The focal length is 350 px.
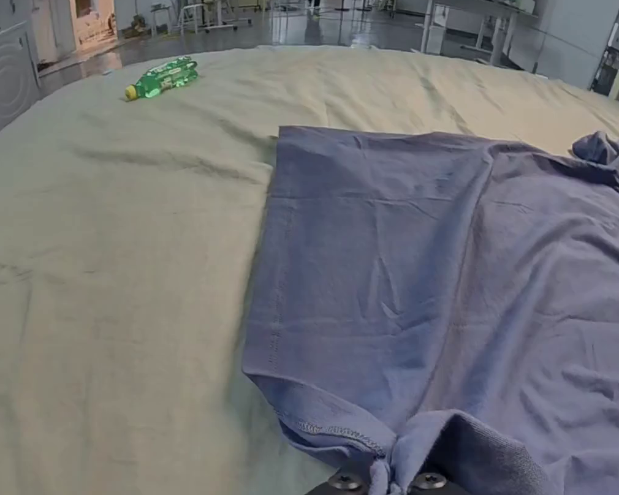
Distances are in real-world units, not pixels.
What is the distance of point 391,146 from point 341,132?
0.064 meters

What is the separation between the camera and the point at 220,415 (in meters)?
0.179

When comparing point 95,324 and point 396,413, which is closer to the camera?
point 396,413

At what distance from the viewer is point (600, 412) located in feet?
0.492

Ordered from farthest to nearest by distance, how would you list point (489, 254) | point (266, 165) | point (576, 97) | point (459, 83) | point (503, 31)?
point (503, 31), point (576, 97), point (459, 83), point (266, 165), point (489, 254)

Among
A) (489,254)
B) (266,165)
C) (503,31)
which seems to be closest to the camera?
(489,254)

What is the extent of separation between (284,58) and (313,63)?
9.6cm

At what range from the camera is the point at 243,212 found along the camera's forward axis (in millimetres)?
313

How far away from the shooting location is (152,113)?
546mm

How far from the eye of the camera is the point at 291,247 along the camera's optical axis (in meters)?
0.271

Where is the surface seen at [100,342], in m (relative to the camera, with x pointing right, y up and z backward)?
(-0.152, -0.059, -0.218)

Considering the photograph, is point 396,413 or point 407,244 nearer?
point 396,413

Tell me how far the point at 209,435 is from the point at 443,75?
0.825 m

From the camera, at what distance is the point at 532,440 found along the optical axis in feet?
0.483

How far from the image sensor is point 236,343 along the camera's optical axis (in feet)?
0.702

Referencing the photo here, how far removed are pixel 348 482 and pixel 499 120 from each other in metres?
0.613

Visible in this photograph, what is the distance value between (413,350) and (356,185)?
186 millimetres

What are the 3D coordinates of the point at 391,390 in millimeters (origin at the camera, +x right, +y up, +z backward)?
(44, -79, -177)

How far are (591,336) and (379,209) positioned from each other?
0.686 ft

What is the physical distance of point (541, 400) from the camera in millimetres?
164

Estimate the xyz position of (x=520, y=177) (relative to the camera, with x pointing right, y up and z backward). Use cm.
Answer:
(25.1, 9.5, -37.0)

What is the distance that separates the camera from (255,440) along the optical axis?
6.59 inches

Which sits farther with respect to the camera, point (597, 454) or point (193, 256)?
point (193, 256)
